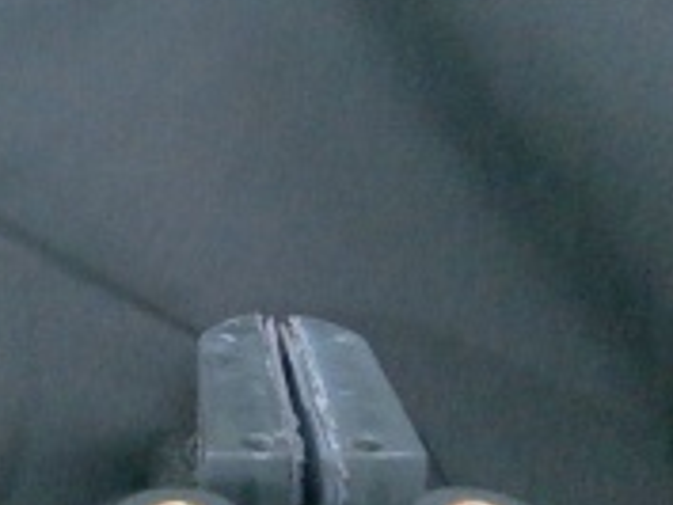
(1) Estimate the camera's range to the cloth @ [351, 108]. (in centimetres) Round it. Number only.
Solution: 15
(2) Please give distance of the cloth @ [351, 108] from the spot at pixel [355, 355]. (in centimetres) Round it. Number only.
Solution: 6
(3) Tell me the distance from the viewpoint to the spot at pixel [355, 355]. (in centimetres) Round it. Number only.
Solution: 10
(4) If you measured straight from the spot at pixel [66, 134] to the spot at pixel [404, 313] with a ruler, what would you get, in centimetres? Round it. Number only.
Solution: 7
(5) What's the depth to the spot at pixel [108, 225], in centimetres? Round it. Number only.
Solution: 14
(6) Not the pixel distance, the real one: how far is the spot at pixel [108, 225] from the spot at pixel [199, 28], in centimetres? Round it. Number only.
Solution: 4
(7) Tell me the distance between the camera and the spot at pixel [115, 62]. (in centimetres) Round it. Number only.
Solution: 15
